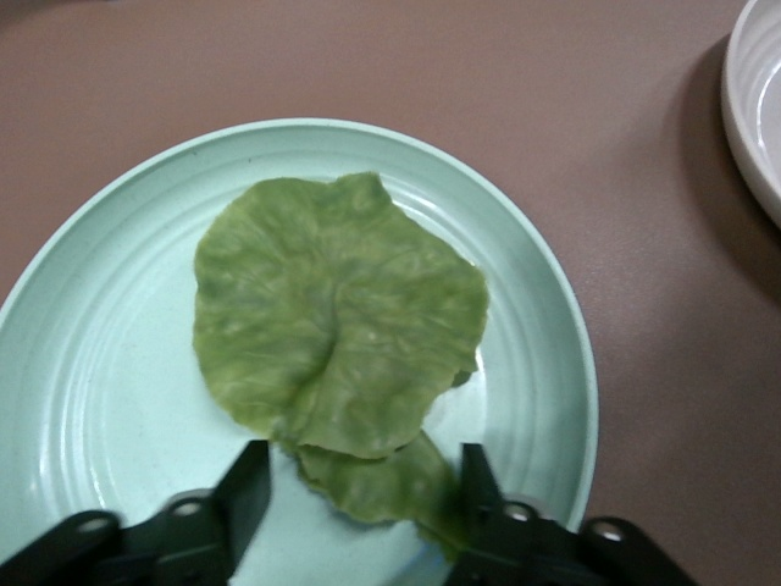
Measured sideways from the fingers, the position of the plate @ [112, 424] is 8.8 cm left.
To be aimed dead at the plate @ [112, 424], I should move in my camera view up.
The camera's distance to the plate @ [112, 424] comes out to 16.3 cm.
